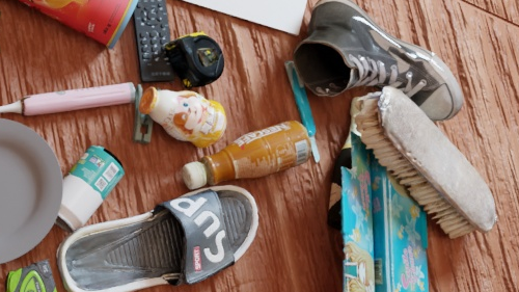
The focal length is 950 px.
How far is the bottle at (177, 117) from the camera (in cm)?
119.0
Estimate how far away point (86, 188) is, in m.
1.120
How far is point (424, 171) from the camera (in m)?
1.189
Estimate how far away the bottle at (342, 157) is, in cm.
125.4
